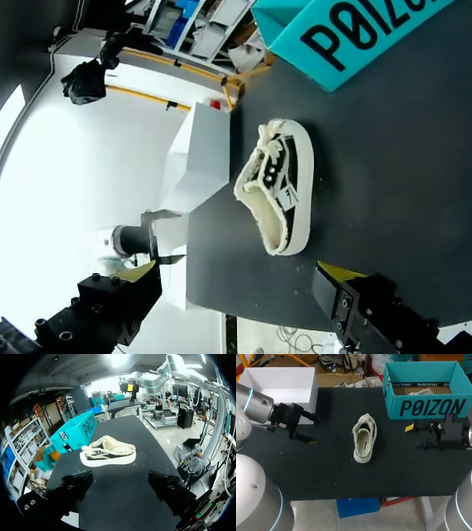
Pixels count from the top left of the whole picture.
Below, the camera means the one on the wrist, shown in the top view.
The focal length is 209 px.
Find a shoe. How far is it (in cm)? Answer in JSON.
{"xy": [278, 185], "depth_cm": 32.9}
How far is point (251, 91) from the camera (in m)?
0.634
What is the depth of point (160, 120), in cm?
198.0
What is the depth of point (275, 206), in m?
0.321
